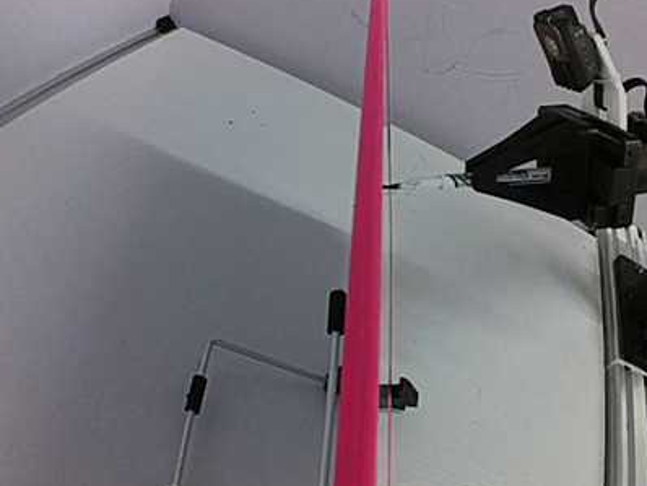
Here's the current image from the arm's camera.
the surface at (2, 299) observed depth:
39 centimeters
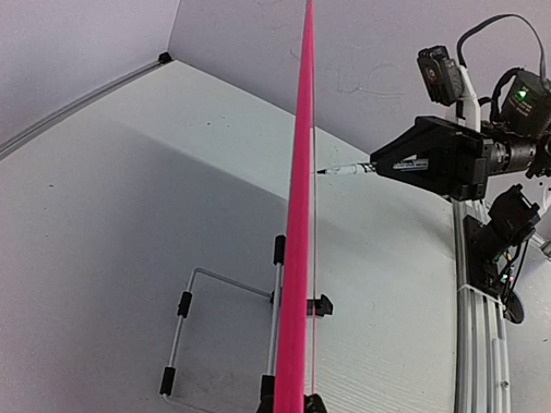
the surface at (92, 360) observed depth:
31 centimeters
